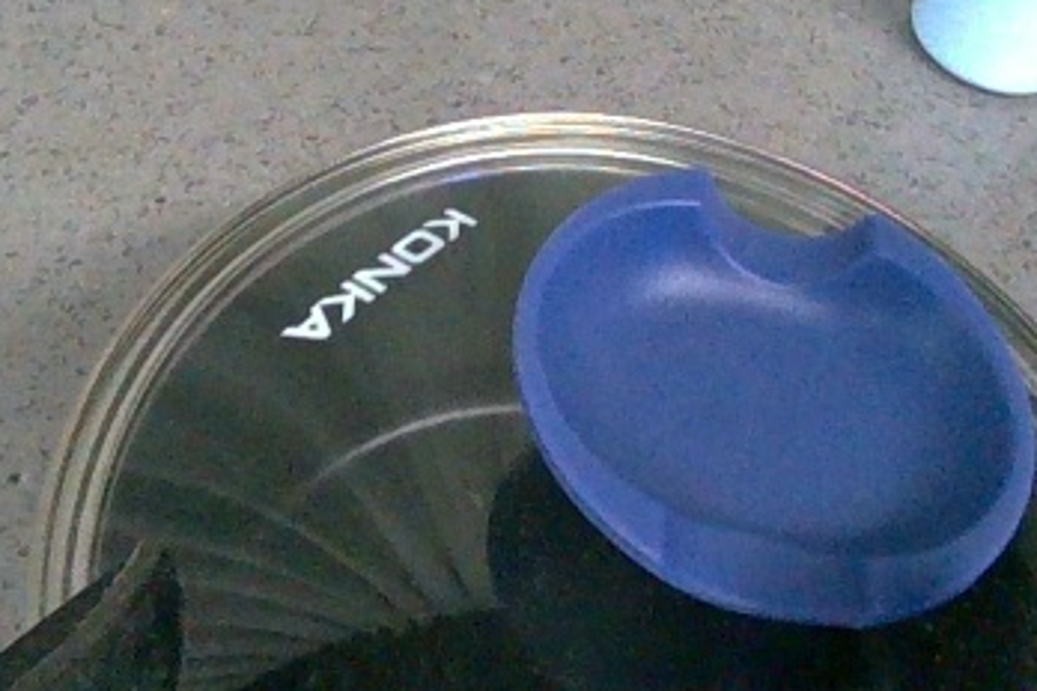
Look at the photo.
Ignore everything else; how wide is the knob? 5.8 cm, roughly.
